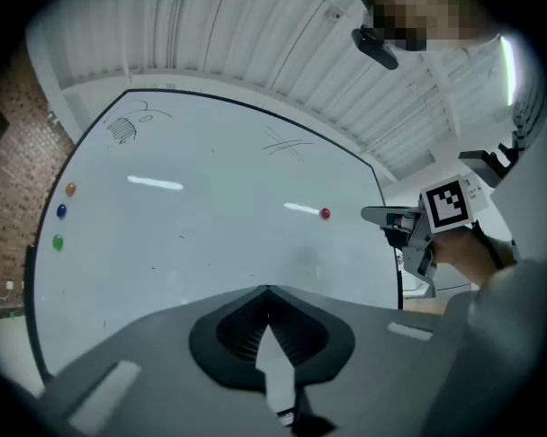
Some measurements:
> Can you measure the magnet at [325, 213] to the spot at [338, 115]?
around 204.6 cm
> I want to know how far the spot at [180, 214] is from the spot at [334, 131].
around 217.4 cm
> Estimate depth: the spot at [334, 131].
around 167.4 cm
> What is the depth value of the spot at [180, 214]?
around 21.9 cm
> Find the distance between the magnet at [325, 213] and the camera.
around 36.0 cm
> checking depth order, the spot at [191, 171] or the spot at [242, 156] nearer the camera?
the spot at [191, 171]
